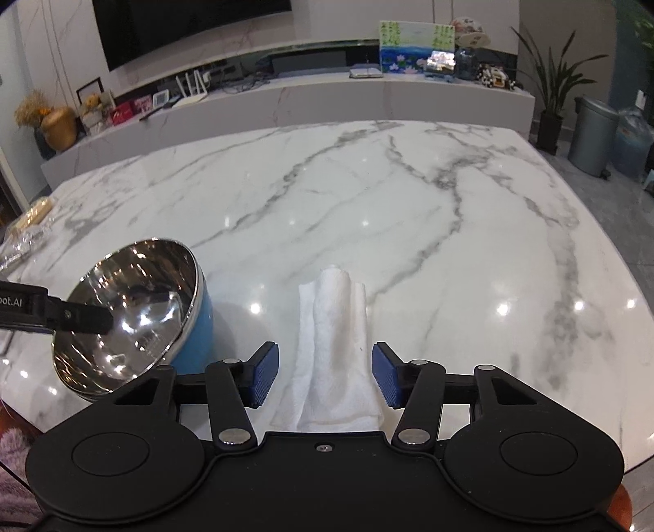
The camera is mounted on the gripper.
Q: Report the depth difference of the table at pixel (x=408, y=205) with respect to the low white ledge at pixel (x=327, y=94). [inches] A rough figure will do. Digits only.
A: -35
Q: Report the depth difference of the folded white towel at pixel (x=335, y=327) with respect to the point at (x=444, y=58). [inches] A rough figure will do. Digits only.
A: -35
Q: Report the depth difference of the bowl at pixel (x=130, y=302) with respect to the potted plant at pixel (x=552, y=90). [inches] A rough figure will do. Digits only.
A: -31
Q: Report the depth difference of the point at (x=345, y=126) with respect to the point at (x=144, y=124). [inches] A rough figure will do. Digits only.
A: -32
